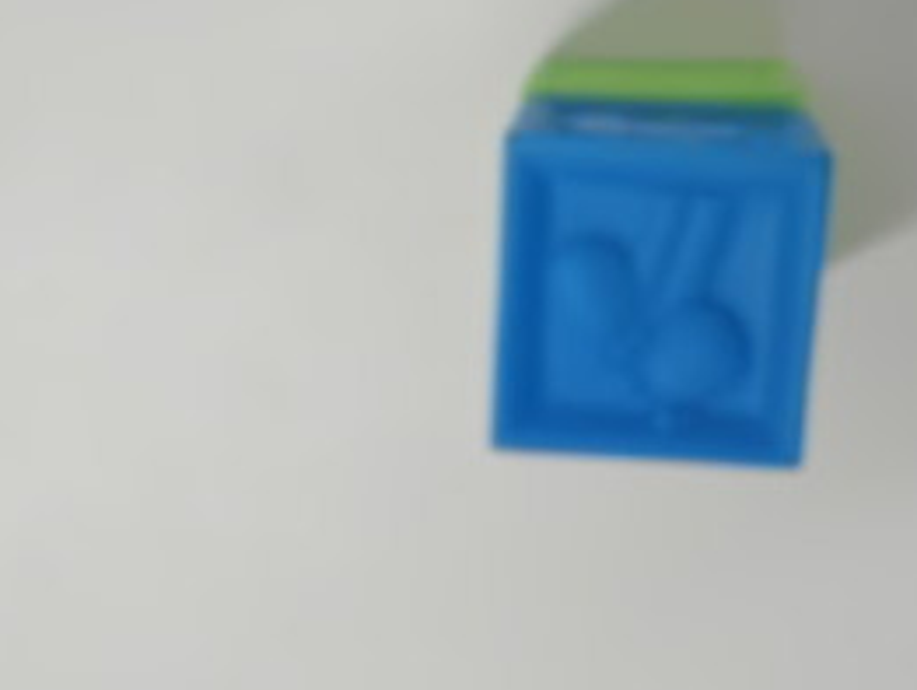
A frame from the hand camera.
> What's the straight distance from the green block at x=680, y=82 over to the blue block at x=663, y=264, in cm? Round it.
Somewhere around 7cm.
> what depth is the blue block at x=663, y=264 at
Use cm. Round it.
That's 29cm.
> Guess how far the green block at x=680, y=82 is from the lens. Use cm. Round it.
Looks like 35cm.
